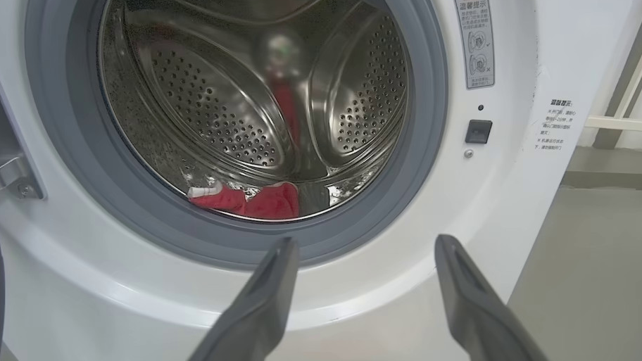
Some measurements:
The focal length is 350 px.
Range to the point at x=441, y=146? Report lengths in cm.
About 32.5 cm
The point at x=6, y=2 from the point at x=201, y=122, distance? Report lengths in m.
About 0.437 m
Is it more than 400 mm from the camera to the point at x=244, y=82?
Yes
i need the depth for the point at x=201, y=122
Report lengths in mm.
About 705 mm
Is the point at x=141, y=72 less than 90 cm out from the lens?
Yes
